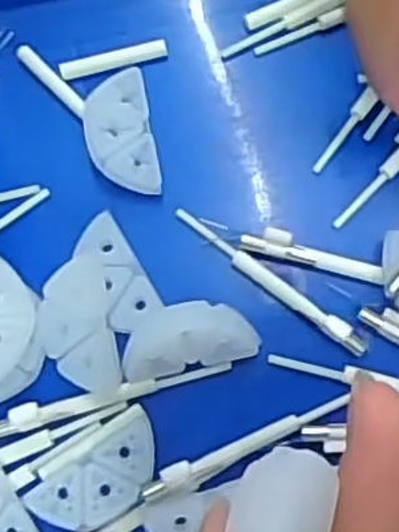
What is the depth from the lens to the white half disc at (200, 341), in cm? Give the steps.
Opposite edges: (122, 362), (258, 333)
True size across the view ~ 4.0 cm
Size in pixels = sqrt((258 - 122)**2 + (362 - 333)**2) = 139 px
Focal length ~ 830 px
Distance from the camera = focal length * true size / size in pixels = 830 * 4.0 / 139 = 23.9 cm
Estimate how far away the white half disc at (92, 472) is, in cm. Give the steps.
Opposite edges: (28, 510), (150, 421)
True size across the view ~ 4.2 cm
Size in pixels = sqrt((150 - 28)**2 + (510 - 421)**2) = 151 px
Distance from the camera = focal length * true size / size in pixels = 830 * 4.2 / 151 = 23.1 cm
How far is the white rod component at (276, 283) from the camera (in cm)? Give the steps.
Opposite edges: (177, 217), (367, 348)
True size across the view ~ 6.9 cm
Size in pixels = sqrt((367 - 177)**2 + (348 - 217)**2) = 231 px
Distance from the camera = focal length * true size / size in pixels = 830 * 6.9 / 231 = 24.8 cm
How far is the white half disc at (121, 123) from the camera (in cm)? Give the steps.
Opposite edges: (128, 67), (152, 196)
True size across the view ~ 4.0 cm
Size in pixels = sqrt((152 - 128)**2 + (196 - 67)**2) = 131 px
Distance from the camera = focal length * true size / size in pixels = 830 * 4.0 / 131 = 25.3 cm
